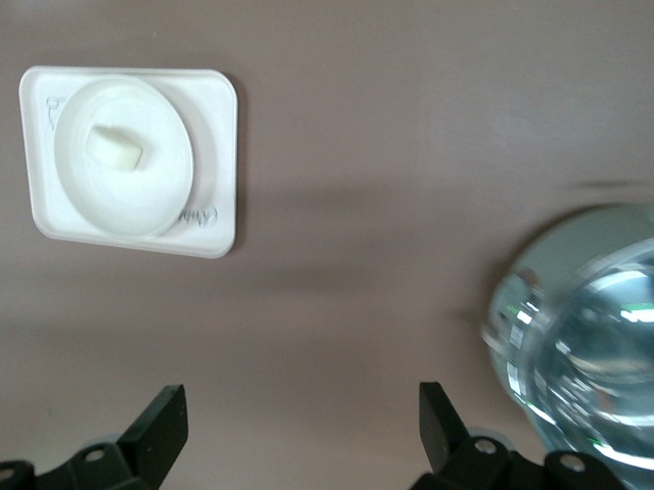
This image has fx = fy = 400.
My fingers vs the round cream plate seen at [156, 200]: how far apart, left to right? Use a full sentence. The lateral move that lines the hand up with the round cream plate is 20.6 cm left.
How far forward is the rectangular tray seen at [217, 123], measured from the fingertips along where the gripper points? Use a full sentence. The approach-axis offset between the TCP and the rectangular tray is 32.5 cm.
After a 64 cm push forward along its pointing axis, is the end effector still shy of the round cream plate? no
How big is the sideways gap from the hand to the steel pot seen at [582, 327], and which way? Use a full sentence. Measured left/right from the fingertips, the steel pot sits 25.6 cm right.
Estimate the straight-line distance from the gripper tips to the small pale bun. Use a full sentence. The distance separating the small pale bun from the fingertips is 41.5 cm.
Tell me the distance from the camera to the steel pot. Use a full sentence. The steel pot appears at a camera distance of 37.7 cm.
